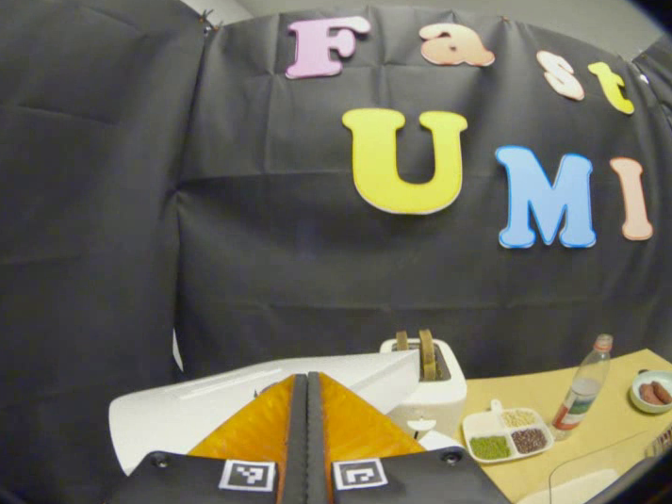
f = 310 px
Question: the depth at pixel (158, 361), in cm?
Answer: Roughly 79.8 centimeters

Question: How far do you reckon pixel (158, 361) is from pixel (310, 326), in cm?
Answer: Roughly 53.5 centimeters

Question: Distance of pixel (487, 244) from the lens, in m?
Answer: Roughly 0.722 meters

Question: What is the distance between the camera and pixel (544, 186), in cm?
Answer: Roughly 68.5 centimeters

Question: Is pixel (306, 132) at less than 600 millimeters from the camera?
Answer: No

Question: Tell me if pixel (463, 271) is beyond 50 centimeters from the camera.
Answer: Yes

